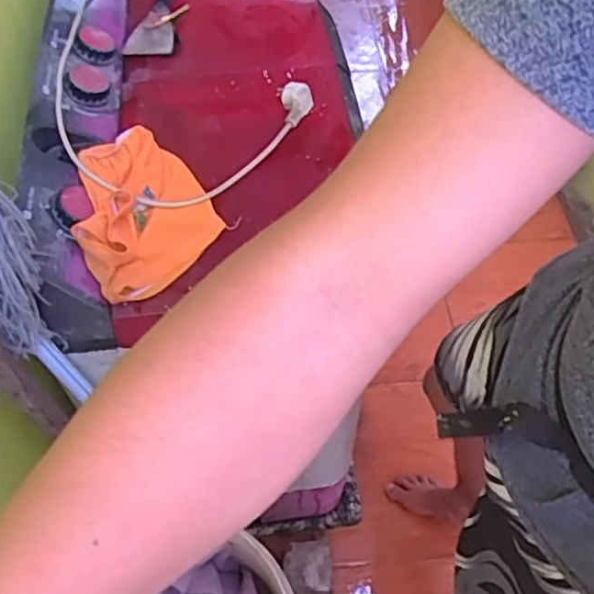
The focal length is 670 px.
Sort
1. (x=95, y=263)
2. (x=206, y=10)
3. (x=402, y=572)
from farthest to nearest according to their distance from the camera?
(x=402, y=572) → (x=206, y=10) → (x=95, y=263)

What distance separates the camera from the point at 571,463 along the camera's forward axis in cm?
49.3

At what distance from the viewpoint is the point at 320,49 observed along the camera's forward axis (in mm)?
1014

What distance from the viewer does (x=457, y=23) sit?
22.0 centimetres

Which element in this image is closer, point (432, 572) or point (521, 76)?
point (521, 76)

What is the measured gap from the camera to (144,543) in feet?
0.739

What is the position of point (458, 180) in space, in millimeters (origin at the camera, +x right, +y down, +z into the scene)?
(53, -38, 218)

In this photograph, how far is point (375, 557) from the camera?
54.89 inches

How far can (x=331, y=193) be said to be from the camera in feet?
0.785

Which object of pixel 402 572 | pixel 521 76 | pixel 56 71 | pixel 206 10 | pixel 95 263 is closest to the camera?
pixel 521 76

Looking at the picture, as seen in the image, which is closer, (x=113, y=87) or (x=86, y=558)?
(x=86, y=558)

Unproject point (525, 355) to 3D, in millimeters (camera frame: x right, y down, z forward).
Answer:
(201, 51, 593)

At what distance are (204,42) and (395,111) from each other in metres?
0.850

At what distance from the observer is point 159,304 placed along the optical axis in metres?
0.731

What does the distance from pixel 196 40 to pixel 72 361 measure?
0.526 meters

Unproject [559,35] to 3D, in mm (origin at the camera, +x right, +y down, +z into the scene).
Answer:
(79, -79, 201)

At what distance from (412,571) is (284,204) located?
92.7cm

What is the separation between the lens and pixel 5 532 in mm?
224

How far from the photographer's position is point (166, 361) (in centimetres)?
23.1

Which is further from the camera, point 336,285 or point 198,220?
point 198,220

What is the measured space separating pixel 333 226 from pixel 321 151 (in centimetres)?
64.3

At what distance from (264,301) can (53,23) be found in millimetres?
896

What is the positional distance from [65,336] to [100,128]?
1.042 feet
